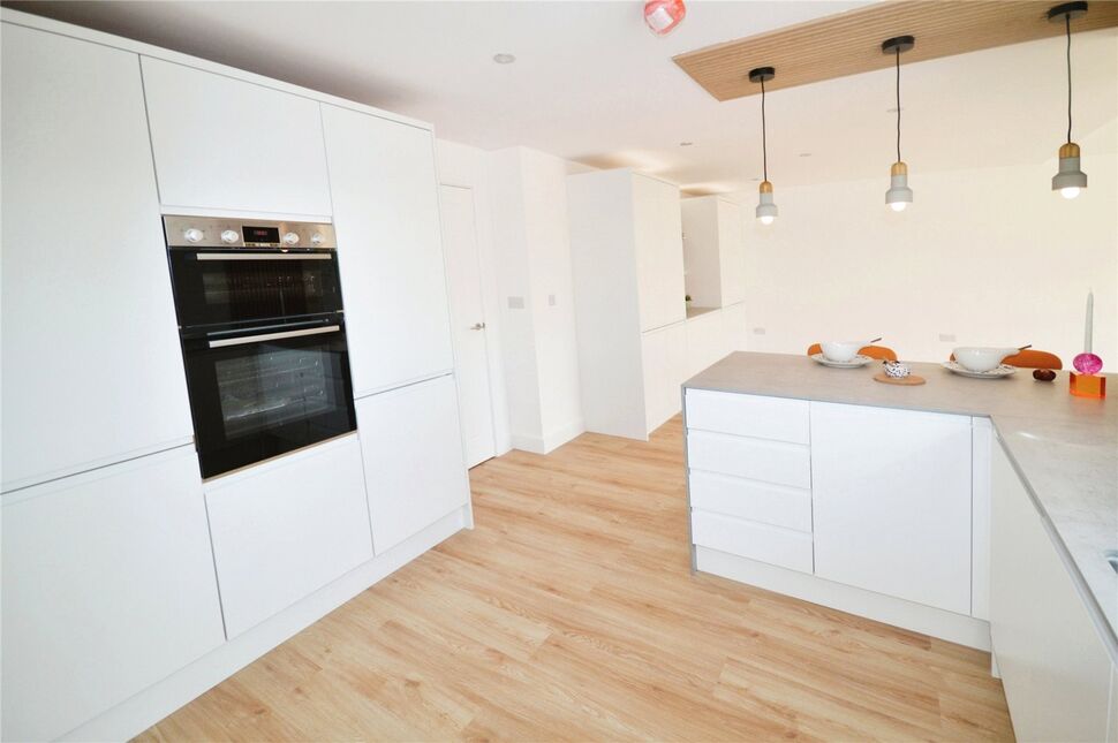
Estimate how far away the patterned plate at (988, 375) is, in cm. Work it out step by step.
Edges: (943, 367), (1016, 373)
True size ≈ 31.1 cm
Apparent size = √((1016 - 943)² + (373 - 367)²) = 73 px
Focal length ≈ 540 px
Distance from the camera = focal length · true size / apparent size = 540 · 31.1 / 73 = 230.1 cm
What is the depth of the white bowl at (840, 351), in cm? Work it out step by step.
Edges: (821, 347), (863, 347)
True size ≈ 21.1 cm
Apparent size = 863 - 821 = 42 px
Distance from the camera = focal length · true size / apparent size = 540 · 21.1 / 42 = 271.3 cm
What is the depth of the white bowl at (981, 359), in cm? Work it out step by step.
Edges: (952, 351), (1018, 352)
True size ≈ 28.2 cm
Apparent size = √((1018 - 952)² + (352 - 351)²) = 66 px
Distance from the camera = focal length · true size / apparent size = 540 · 28.2 / 66 = 230.7 cm
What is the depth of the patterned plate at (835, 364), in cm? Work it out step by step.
Edges: (810, 359), (873, 361)
True size ≈ 31.6 cm
Apparent size = √((873 - 810)² + (361 - 359)²) = 63 px
Distance from the camera = focal length · true size / apparent size = 540 · 31.6 / 63 = 270.9 cm
